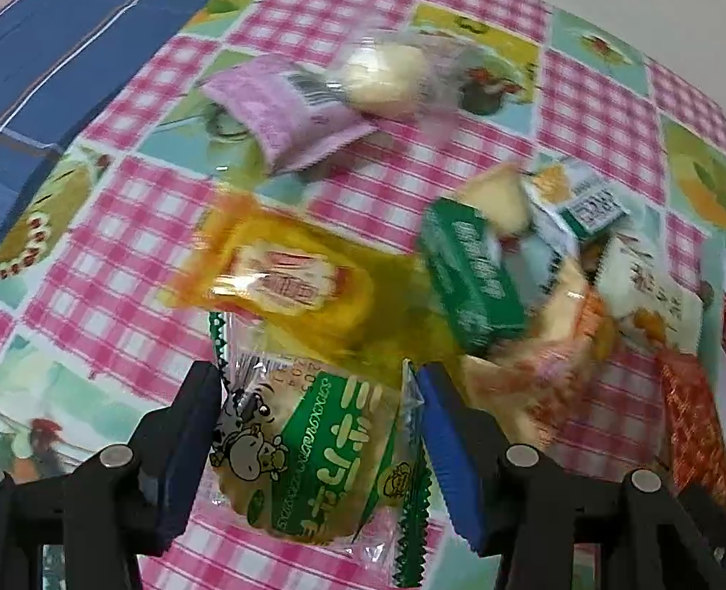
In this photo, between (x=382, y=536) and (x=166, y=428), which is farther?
(x=382, y=536)

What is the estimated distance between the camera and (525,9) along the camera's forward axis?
1.121ft

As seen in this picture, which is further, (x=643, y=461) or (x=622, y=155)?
(x=622, y=155)

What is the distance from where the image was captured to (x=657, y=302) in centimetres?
22.8

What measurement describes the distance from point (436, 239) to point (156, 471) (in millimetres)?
166

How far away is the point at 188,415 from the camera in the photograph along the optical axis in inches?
3.32

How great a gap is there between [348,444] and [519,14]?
1.340ft

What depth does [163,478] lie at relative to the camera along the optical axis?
68 millimetres

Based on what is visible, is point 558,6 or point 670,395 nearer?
point 670,395

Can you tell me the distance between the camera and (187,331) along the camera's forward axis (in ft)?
0.681

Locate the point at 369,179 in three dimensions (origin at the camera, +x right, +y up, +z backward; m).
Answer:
(0.004, 0.068, -0.258)

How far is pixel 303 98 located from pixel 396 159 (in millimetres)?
71

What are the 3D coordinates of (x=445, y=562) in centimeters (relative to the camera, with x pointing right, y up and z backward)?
(4.2, -12.5, -17.9)

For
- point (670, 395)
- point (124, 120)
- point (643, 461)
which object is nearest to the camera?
point (670, 395)

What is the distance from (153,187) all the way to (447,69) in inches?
7.79

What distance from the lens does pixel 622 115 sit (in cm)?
31.2

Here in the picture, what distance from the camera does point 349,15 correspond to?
315 millimetres

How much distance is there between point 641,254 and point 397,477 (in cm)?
25.4

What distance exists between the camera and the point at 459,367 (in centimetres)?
21.9

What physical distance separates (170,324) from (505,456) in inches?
7.04

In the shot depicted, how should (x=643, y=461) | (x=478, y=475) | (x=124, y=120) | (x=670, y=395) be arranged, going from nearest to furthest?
(x=478, y=475) → (x=670, y=395) → (x=643, y=461) → (x=124, y=120)

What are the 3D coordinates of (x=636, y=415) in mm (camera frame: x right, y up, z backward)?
(163, -74, -221)

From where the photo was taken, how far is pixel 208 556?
0.166 meters
